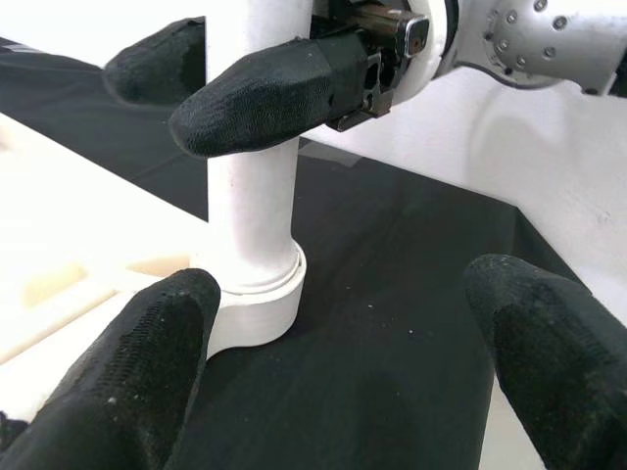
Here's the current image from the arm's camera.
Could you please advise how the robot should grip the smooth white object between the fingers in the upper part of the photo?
Firmly around its sides, without crushing it
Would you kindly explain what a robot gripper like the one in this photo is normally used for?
It is normally used to grasp, hold and move objects.
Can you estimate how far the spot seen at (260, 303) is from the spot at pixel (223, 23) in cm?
14.8
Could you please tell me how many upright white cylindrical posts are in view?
Just one
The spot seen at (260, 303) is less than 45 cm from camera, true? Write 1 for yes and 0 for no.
1
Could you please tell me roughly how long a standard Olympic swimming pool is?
50 metres
